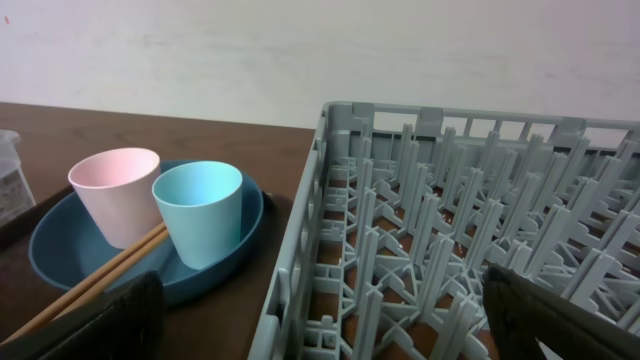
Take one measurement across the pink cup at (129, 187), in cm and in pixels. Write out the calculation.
True span ≈ 7.1 cm
Edge pixels: (90, 212), (159, 169)
Span in the image = √((159 − 90)² + (212 − 169)²) = 81 px
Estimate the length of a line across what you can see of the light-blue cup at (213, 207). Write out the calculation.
True span ≈ 6.5 cm
Edge pixels: (167, 226), (241, 196)
Span in the image = √((241 − 167)² + (226 − 196)²) = 80 px
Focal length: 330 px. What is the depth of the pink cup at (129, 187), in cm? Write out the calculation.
Depth = focal length × true span / span in the image = 330 × 7.1 / 81 = 28.9 cm
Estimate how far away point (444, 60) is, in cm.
52.2
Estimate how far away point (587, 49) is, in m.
0.482
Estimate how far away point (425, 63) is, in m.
0.529
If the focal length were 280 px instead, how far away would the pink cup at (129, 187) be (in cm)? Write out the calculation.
Depth = focal length × true span / span in the image = 280 × 7.1 / 81 = 24.5 cm
